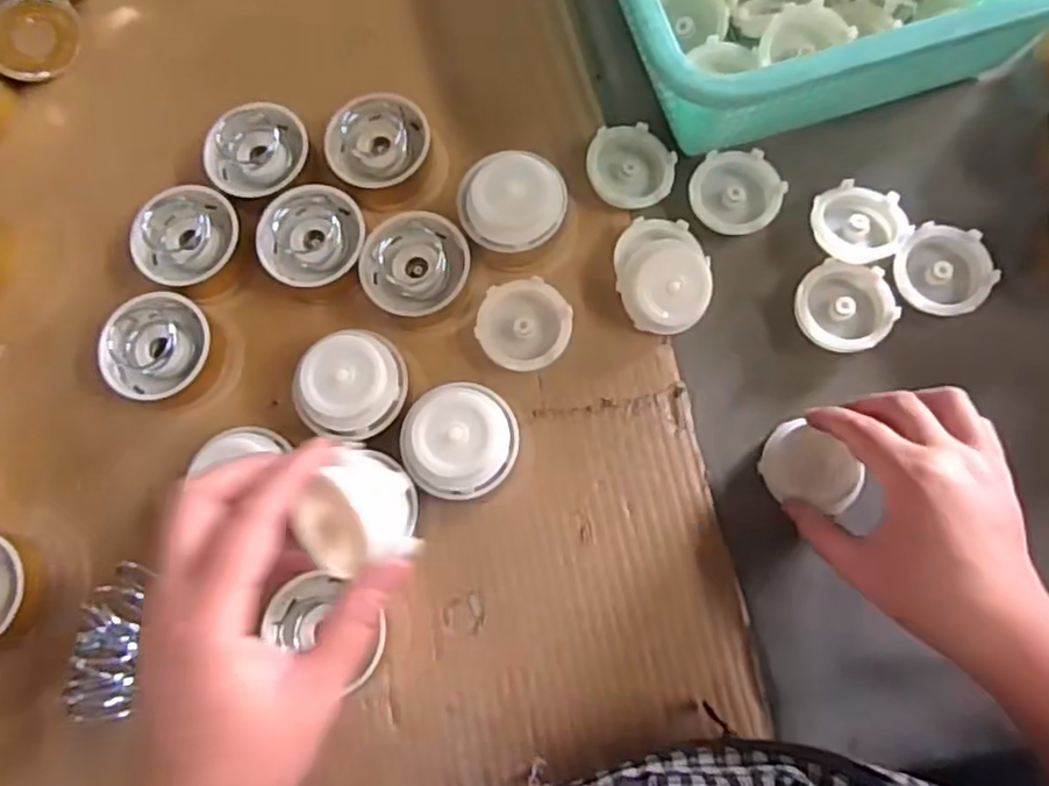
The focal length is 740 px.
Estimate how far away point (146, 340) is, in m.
0.447
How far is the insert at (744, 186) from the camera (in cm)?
47.8
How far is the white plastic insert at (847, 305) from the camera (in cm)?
45.8
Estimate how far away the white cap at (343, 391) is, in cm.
43.6
